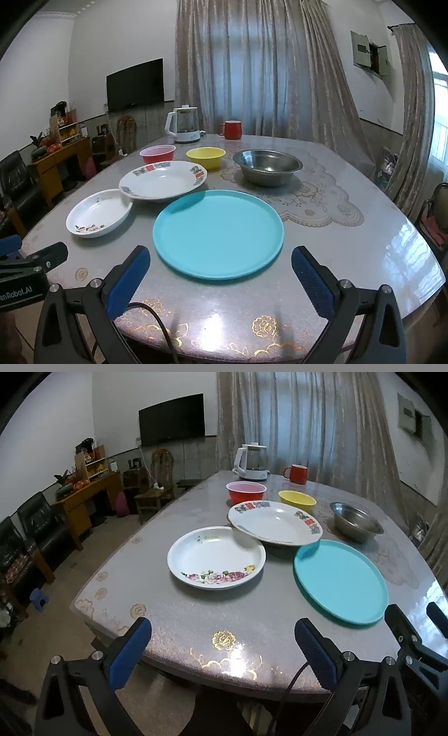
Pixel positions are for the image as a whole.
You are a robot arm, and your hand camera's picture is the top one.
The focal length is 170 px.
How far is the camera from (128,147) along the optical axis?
2.171 metres

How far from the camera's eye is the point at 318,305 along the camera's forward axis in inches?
2.46

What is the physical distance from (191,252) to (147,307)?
0.099m

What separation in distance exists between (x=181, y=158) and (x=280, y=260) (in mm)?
478

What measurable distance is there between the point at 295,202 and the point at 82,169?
10.290ft

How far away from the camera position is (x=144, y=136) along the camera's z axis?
217.6cm

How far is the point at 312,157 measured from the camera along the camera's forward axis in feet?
1.988

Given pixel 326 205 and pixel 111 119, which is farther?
pixel 111 119

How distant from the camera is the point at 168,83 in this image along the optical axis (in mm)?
1764

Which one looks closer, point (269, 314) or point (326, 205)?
point (269, 314)

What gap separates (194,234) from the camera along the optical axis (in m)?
0.256

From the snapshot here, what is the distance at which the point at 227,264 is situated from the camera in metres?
0.209

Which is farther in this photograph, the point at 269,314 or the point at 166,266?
the point at 166,266

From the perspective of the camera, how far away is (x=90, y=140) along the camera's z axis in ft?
7.344

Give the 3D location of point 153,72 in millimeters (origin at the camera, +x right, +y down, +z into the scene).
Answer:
(-860, -1574, 1675)

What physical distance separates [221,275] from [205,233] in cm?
8.5

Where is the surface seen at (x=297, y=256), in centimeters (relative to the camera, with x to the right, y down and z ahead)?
(4.8, 3.8, 9.5)
